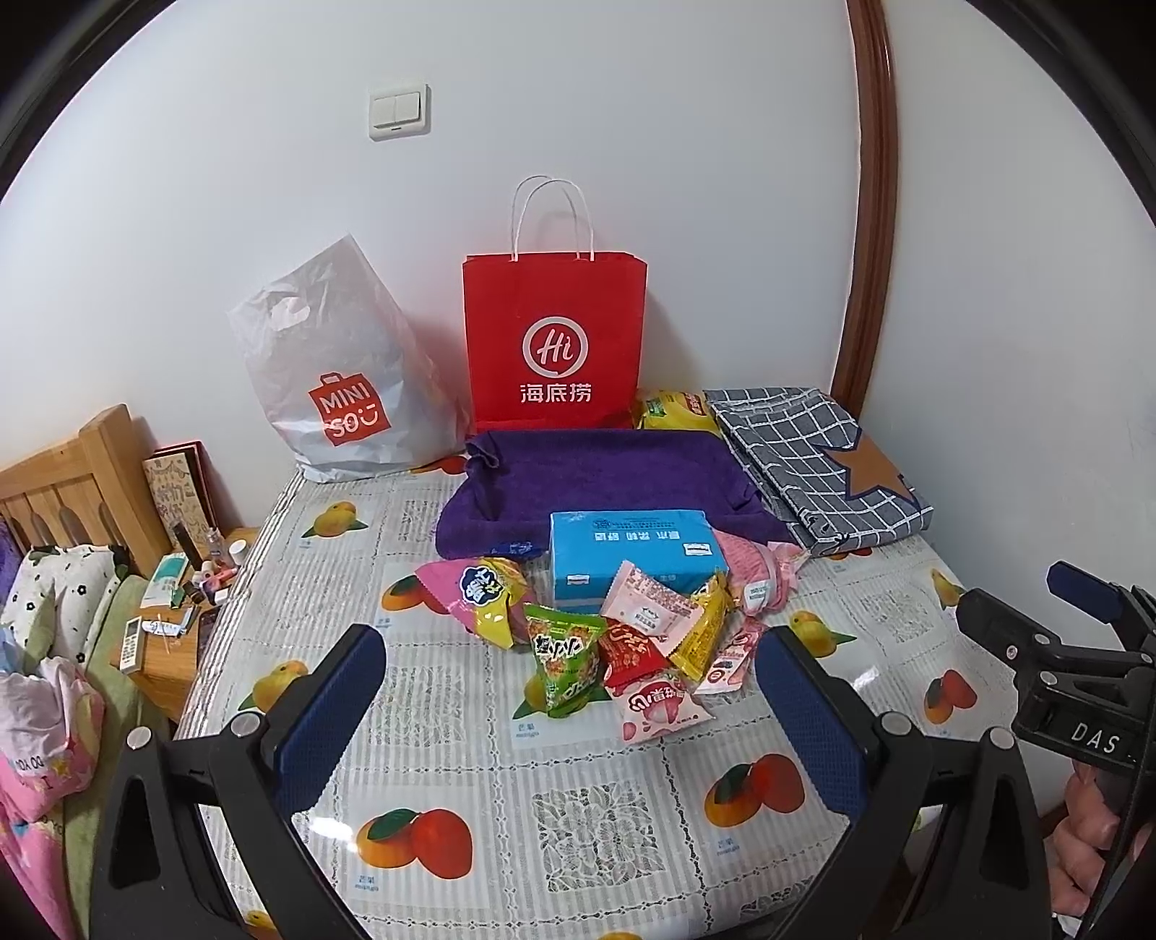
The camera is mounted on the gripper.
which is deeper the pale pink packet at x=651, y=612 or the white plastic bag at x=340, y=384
The white plastic bag is the more distant one.
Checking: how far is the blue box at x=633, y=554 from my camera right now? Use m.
0.380 m, roughly.
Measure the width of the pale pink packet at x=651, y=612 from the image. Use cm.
I'd say 4.2 cm.
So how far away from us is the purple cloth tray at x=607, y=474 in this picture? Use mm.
Depth: 580 mm.
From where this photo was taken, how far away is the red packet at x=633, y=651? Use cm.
33.9 cm or so.
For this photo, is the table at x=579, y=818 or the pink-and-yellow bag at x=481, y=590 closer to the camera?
The table, it seems.
